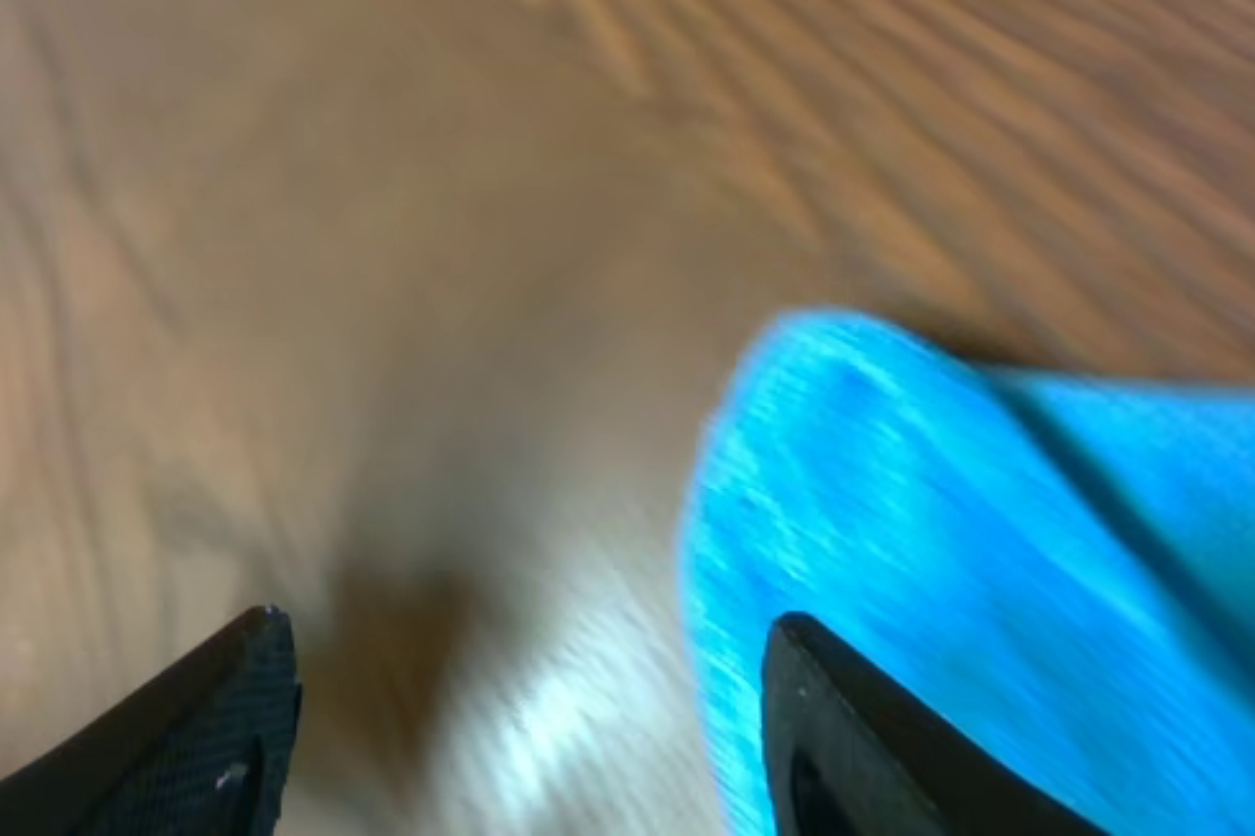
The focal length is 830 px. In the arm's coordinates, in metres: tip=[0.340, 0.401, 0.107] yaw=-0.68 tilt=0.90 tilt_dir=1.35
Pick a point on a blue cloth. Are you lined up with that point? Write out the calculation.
Blue cloth: pixel (1062, 540)
Spot straight below the gripper: (742, 677)
Error right in the image ≈ 0.062 m
Error up in the image ≈ 0.024 m
Image right, in the arm's axes = (cos(yaw), sin(yaw)) = (cos(-0.68), sin(-0.68)) = (0.778, -0.629)
Image up, in the arm's axes = (-sin(yaw), cos(yaw)) = (0.629, 0.778)
Move = error right · image right + error up · image up = 0.062 · (0.778, -0.629) + 0.024 · (0.629, 0.778) = (0.063, -0.020) m
Target = tip + move = (0.340, 0.401) + (0.063, -0.020) = (0.403, 0.381) m
Distance to move = √(0.063² + (-0.020)²) = 0.066 m
Lined up (within 0.02 m)? 0.066 ≥ 0.02, so no
